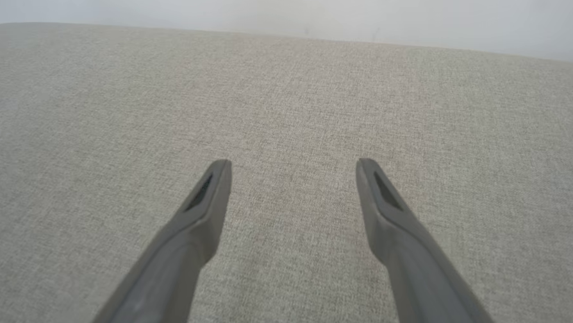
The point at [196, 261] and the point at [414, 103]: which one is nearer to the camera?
The point at [196, 261]
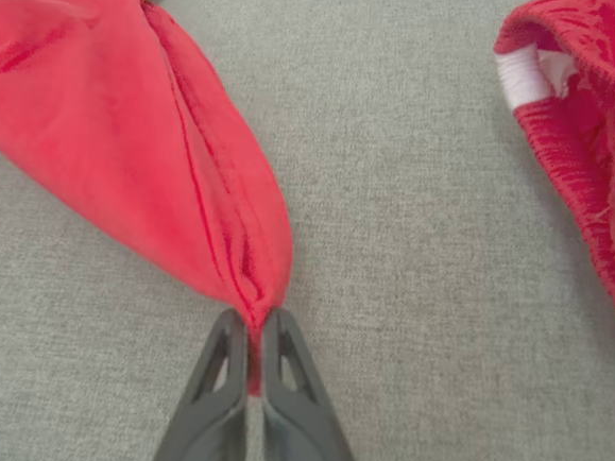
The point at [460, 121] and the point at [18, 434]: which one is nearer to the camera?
The point at [18, 434]
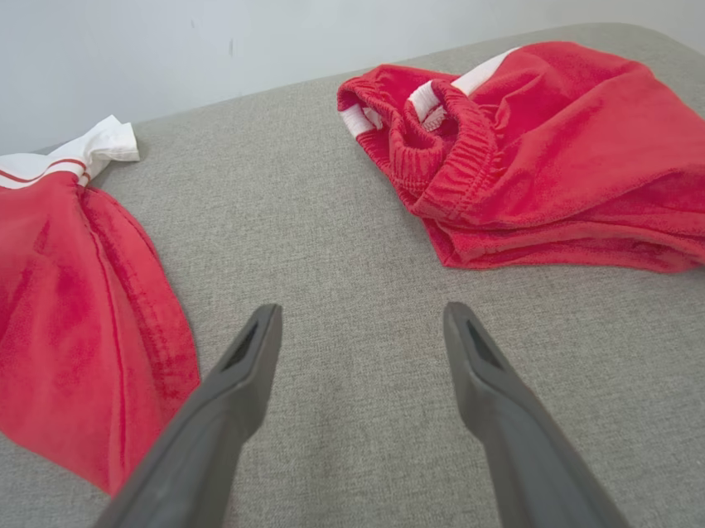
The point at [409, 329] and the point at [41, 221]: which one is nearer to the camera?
The point at [409, 329]
